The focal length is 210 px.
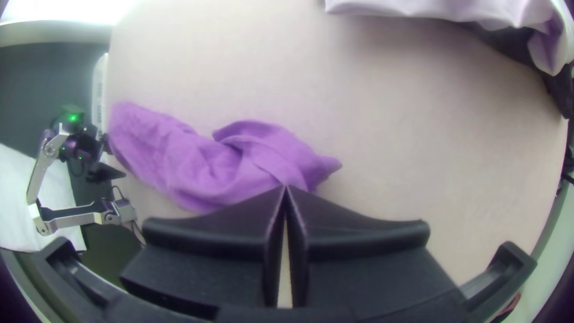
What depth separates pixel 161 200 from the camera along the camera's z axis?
380 mm

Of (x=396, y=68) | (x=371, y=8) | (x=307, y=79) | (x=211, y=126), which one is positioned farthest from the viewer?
(x=211, y=126)

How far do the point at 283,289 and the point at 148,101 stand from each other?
425 millimetres

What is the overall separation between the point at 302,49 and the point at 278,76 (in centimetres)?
3.9

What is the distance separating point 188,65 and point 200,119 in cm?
9.3

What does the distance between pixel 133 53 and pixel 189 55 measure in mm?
297

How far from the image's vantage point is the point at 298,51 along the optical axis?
0.201 m

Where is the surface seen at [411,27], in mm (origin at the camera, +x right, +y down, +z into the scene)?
(115, -102, 146)

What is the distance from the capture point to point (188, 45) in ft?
0.913

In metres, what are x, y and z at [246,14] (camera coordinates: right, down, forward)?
(-0.053, -0.156, 0.224)

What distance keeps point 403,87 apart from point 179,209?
0.403m

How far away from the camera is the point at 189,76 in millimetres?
282

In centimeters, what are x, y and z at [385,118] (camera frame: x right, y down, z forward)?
(8.9, -1.7, 17.1)

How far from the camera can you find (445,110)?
14.3cm

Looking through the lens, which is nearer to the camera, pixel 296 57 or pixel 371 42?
pixel 371 42

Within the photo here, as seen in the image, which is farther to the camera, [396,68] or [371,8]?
[396,68]

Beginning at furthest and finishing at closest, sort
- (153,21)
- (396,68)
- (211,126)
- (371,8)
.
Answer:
(153,21), (211,126), (396,68), (371,8)

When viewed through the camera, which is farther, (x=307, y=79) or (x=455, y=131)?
(x=307, y=79)

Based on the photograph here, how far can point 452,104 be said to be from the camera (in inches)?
5.48

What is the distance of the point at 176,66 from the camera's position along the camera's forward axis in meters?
0.298

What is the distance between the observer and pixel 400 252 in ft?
0.132

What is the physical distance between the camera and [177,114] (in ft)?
0.982

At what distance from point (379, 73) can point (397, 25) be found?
53 millimetres
